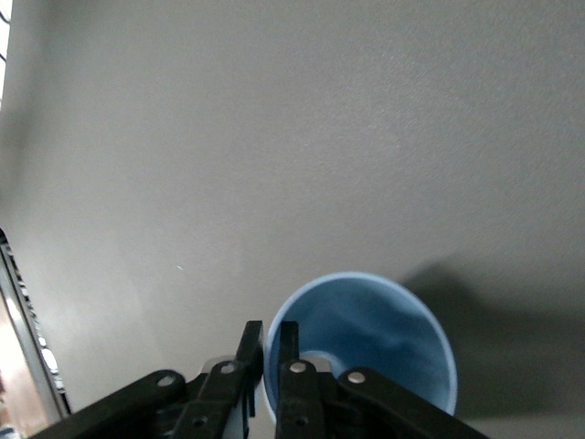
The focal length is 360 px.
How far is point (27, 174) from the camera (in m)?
0.720
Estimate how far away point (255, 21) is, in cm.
22.7
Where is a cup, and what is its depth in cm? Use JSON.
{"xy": [358, 319], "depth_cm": 18.5}
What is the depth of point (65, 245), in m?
0.644
